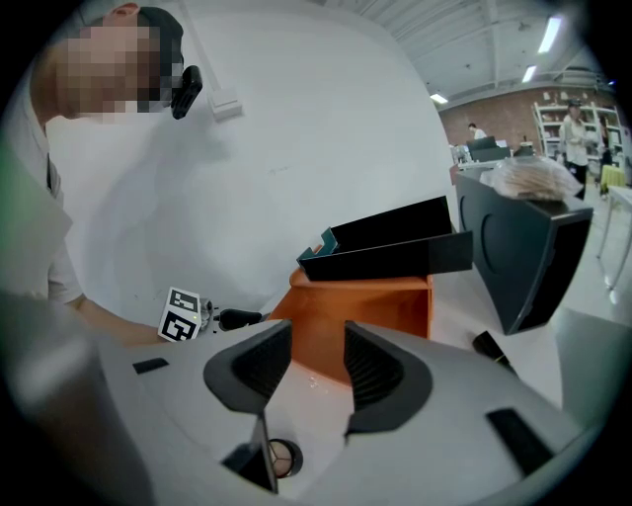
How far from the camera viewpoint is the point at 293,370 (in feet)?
0.633

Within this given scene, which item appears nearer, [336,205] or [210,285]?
[210,285]

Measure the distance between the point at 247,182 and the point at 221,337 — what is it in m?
0.435

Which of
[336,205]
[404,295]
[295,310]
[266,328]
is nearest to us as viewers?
[266,328]

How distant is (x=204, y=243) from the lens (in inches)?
14.08

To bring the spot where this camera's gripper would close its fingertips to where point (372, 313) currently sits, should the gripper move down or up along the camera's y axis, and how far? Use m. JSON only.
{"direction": "down", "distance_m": 0.054}

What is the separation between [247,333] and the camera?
7.1cm

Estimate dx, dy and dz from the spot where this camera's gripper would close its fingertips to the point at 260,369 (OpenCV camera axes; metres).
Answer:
(-0.023, 0.010, -0.044)

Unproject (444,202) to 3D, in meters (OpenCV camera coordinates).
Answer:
(0.204, -0.075, 0.191)

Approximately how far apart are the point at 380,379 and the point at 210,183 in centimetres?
50.2

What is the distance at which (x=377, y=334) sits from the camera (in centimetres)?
8.2

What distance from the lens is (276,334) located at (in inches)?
3.18

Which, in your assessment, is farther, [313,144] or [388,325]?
[313,144]

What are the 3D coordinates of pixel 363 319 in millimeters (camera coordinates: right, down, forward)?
(76, 116, 225)

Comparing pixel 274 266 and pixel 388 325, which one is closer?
pixel 388 325

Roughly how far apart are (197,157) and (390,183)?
2.605 feet

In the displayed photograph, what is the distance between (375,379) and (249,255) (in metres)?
0.430

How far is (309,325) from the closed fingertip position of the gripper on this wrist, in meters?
0.183

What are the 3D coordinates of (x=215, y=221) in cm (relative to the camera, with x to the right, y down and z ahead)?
(-28.3, -7.4, 36.6)

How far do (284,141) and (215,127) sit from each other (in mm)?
220

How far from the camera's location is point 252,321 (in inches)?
12.52

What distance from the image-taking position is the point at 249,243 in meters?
0.418

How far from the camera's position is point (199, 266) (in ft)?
1.171

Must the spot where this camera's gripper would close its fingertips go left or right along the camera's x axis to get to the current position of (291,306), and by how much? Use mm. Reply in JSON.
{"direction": "left", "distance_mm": 44}

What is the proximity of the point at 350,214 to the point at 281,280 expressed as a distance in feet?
1.169

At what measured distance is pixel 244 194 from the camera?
39.2 cm

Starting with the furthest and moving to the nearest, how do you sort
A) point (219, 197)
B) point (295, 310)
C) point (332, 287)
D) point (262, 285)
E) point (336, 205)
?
point (336, 205), point (262, 285), point (219, 197), point (295, 310), point (332, 287)
